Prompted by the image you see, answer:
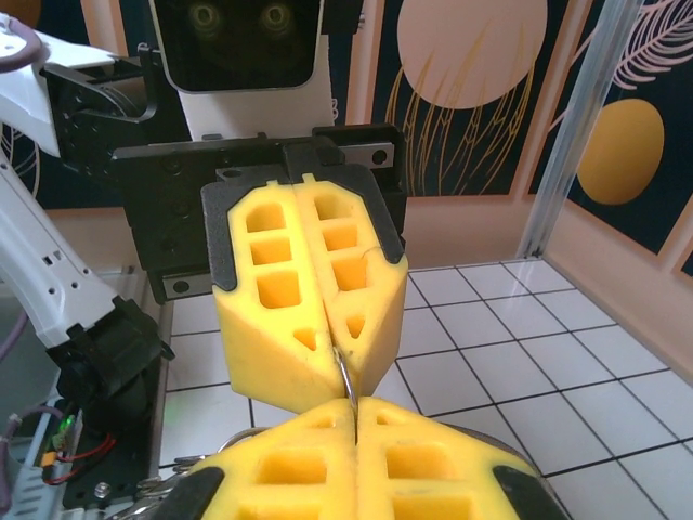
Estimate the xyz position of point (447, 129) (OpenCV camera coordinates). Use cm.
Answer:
(17.7, -23.5, 74.3)

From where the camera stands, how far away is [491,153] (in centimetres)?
79.2

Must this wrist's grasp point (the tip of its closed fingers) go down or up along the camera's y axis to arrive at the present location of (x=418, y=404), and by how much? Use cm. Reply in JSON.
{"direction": "down", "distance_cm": 14.0}

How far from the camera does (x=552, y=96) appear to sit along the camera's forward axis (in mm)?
758

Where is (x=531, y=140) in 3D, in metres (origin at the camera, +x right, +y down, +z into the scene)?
(0.347, -0.233, 0.799)

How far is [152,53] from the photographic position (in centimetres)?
19.4

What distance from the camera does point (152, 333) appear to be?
0.43 m

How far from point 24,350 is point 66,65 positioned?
45.9 centimetres

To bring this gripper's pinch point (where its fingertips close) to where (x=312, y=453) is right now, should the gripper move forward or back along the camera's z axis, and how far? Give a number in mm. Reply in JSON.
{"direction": "back", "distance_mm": 23}

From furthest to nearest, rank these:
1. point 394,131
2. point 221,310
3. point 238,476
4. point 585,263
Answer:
point 585,263 → point 394,131 → point 221,310 → point 238,476

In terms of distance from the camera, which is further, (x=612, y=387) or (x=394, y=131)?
(x=612, y=387)

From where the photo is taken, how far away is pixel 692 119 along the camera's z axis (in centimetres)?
61.5

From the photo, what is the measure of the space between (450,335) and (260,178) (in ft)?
1.86

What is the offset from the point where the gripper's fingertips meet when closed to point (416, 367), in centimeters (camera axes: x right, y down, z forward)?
(9.4, 10.7, 49.3)

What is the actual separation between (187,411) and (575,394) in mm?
496

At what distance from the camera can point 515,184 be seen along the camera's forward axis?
33.28 inches

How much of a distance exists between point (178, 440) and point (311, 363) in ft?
1.46

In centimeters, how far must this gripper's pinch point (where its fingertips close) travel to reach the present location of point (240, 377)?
3.5

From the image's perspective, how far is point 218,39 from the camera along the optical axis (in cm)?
11.7

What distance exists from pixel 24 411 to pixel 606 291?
2.946 feet

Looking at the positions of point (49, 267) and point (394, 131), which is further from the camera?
point (49, 267)

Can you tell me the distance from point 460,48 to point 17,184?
62.0 cm

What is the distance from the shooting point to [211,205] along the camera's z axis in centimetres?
11.8

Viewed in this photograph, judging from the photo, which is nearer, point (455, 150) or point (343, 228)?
point (343, 228)

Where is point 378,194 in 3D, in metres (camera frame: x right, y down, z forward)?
(0.010, -0.021, 0.128)

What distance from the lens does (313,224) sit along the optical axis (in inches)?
4.60

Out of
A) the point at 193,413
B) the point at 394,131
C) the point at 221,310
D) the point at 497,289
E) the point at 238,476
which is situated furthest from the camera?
the point at 497,289
